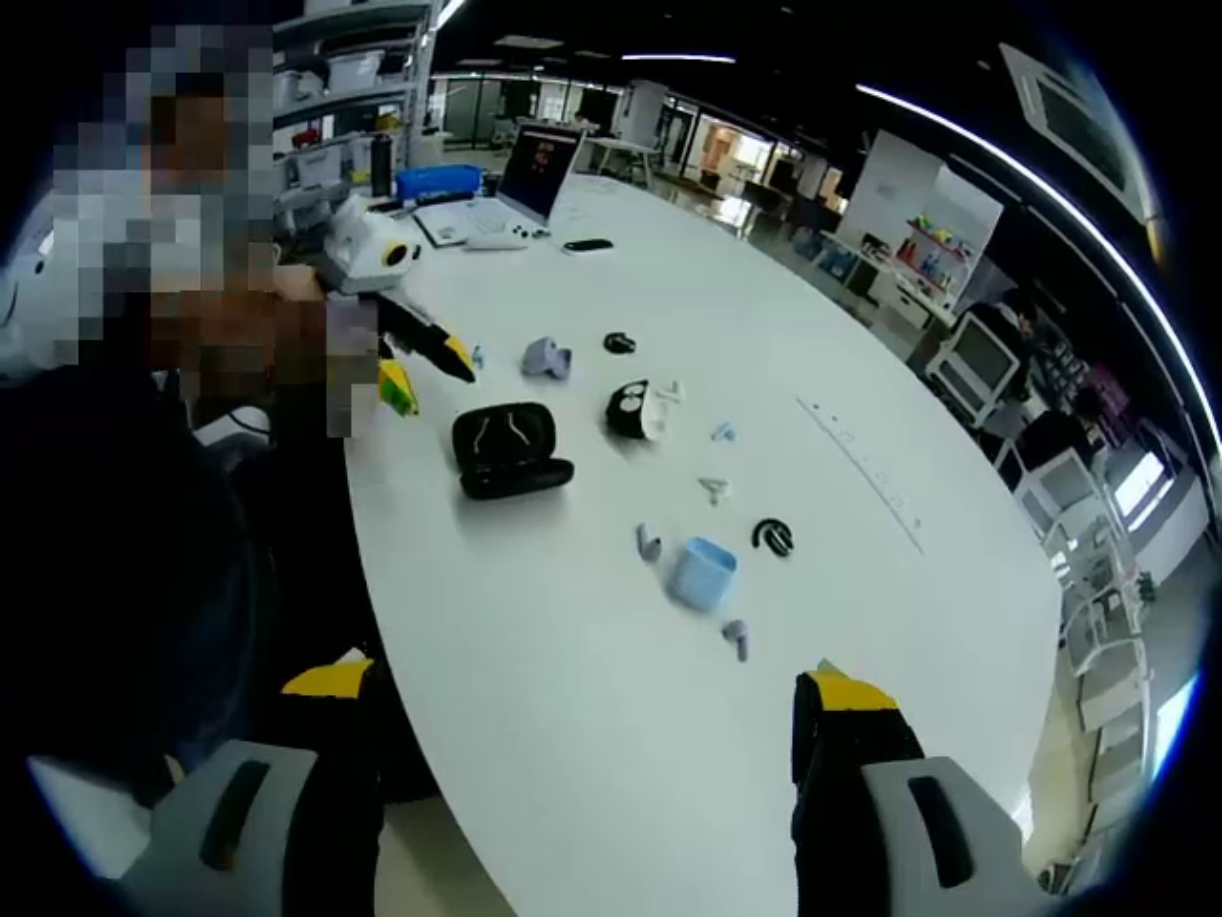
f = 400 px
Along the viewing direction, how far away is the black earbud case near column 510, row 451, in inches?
Close to 13.6 inches.
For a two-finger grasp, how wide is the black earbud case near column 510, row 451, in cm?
8.7 centimeters wide.
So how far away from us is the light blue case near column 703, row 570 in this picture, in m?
The light blue case near column 703, row 570 sits about 0.295 meters away.
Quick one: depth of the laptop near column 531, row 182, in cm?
Roughly 73.6 centimeters from the viewpoint.
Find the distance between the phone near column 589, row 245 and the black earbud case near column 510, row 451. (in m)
Straight line: 0.588 meters.
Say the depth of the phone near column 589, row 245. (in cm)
Looks like 71.4 centimeters.
